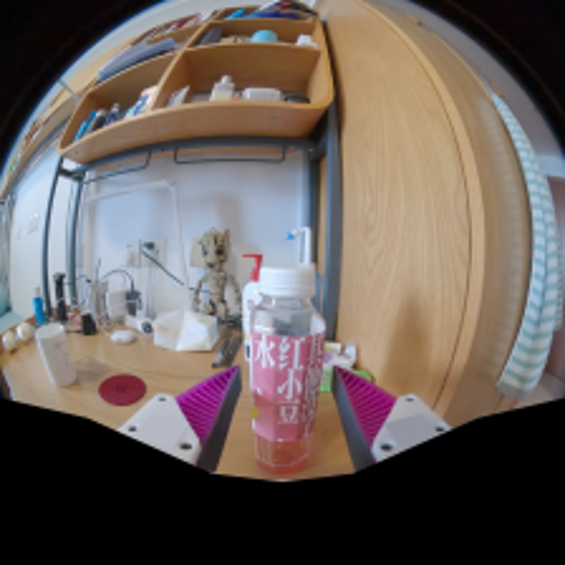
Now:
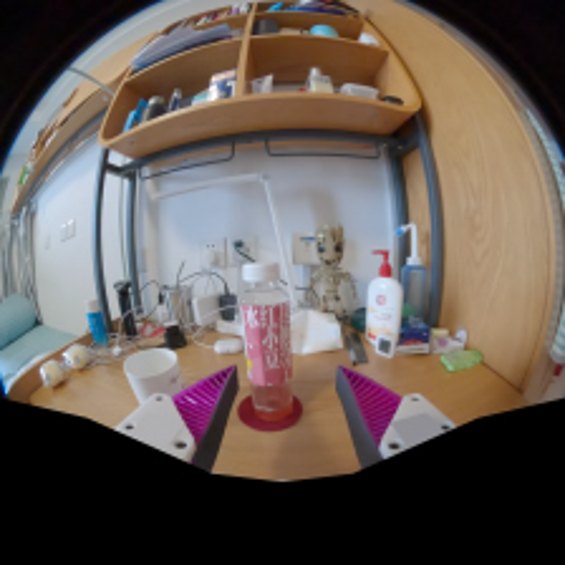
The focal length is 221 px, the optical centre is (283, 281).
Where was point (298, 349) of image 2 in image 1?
[173, 345]
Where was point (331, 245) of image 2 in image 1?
[213, 249]
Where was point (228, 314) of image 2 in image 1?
[132, 309]
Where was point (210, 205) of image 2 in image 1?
[132, 208]
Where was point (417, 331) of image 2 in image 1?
hidden
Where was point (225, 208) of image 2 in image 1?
[143, 211]
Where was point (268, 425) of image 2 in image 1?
[113, 398]
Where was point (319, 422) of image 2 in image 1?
hidden
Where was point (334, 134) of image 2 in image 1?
[239, 140]
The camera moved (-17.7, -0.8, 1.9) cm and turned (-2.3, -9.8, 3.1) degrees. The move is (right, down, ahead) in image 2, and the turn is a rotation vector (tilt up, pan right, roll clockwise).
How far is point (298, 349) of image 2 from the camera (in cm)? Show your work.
In image 1: (173, 345)
Lens distortion: too large to triangulate
Depth ~ 41.9 cm
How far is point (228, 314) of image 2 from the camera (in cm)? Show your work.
In image 1: (132, 309)
Lens distortion: too large to triangulate
Depth ~ 53.7 cm
